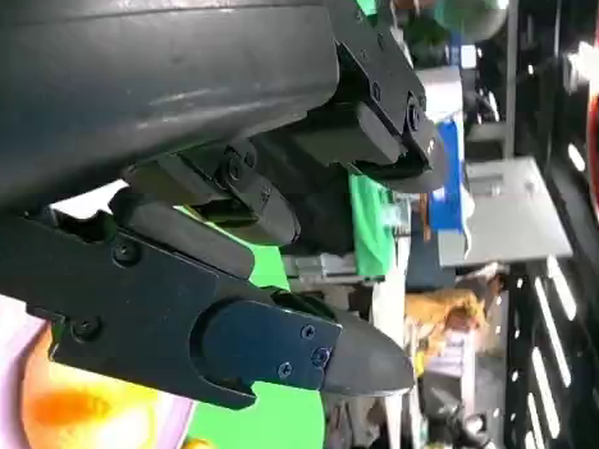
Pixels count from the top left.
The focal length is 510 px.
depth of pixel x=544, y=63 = 584.2 centimetres
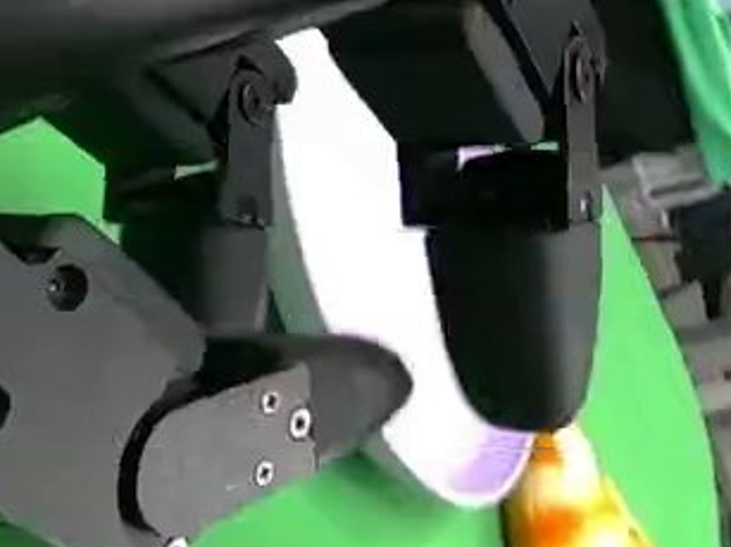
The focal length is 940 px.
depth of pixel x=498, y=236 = 15.3 centimetres
